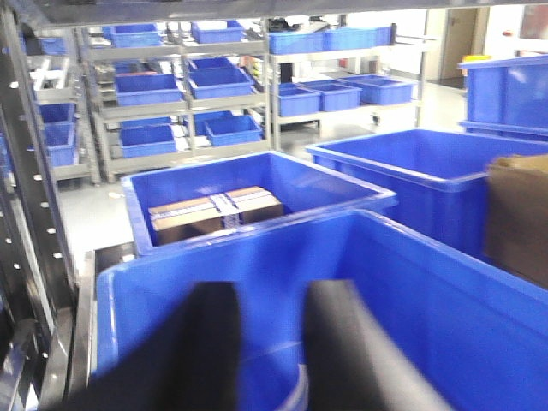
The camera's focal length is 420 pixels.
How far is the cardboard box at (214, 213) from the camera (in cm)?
78.8
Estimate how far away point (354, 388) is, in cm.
6.9
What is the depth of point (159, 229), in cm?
74.5
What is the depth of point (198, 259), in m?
0.46
